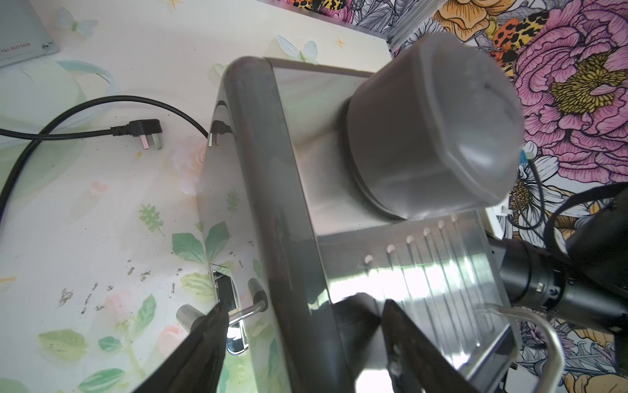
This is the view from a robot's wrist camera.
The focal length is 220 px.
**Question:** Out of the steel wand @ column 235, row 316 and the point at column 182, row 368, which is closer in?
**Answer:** the point at column 182, row 368

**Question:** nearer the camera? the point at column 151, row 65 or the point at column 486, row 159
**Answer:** It's the point at column 486, row 159.

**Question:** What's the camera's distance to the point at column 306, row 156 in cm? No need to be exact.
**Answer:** 10 cm from the camera.

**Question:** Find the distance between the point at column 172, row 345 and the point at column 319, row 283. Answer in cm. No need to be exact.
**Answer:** It comes to 29 cm.

